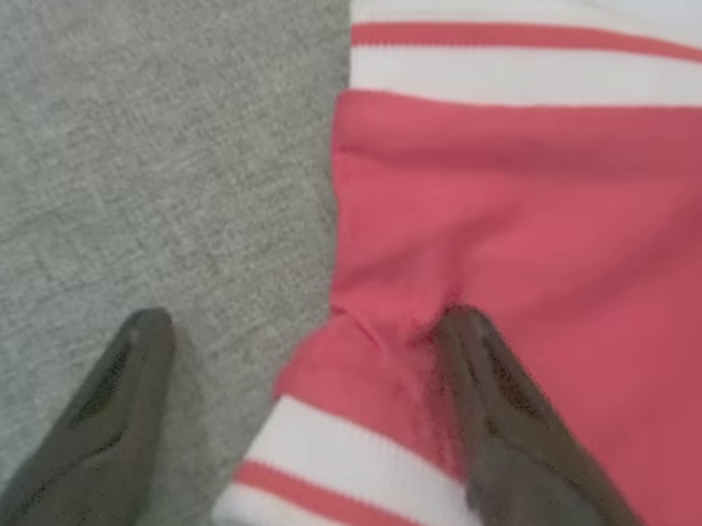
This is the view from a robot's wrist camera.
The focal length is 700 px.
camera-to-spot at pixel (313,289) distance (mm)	106
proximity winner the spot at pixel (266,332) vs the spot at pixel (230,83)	spot at pixel (266,332)
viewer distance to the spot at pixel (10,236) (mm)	105
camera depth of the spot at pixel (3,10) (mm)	120
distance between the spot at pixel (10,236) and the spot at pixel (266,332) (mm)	43
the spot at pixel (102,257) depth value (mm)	106
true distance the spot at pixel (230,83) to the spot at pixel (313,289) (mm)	42
